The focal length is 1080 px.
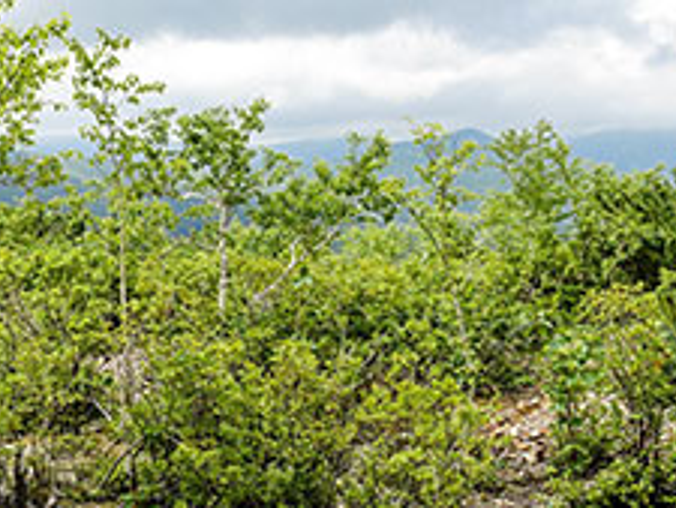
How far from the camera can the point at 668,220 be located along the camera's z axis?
1029 centimetres

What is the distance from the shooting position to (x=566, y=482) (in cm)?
617

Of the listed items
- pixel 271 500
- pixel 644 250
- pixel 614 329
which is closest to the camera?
pixel 271 500

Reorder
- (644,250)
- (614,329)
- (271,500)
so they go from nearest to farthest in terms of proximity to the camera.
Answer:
(271,500) < (614,329) < (644,250)

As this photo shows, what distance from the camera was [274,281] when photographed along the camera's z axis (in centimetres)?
842

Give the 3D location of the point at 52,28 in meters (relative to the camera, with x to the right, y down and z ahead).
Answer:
(-1.89, -1.49, 7.21)

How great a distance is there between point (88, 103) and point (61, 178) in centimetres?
58

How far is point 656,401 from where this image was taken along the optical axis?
6.39m

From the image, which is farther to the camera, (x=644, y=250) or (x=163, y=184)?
(x=644, y=250)

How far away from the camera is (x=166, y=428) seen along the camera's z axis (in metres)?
5.90

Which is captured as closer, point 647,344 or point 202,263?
point 647,344

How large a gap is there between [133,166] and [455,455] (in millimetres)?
3493

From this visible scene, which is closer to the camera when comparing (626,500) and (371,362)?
(626,500)

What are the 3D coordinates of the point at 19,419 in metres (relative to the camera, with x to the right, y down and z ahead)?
(-1.76, 0.92, 6.04)

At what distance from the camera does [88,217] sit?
7840mm

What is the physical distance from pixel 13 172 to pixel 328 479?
10.6ft

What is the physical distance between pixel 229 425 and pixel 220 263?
299cm

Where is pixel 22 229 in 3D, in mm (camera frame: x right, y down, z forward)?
(-3313, -252, 11450)

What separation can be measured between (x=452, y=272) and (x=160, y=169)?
2614 millimetres

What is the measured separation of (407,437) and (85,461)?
2020 millimetres

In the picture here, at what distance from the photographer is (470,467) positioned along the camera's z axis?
18.0 ft

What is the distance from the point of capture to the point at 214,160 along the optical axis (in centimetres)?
803

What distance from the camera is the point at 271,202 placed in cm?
813
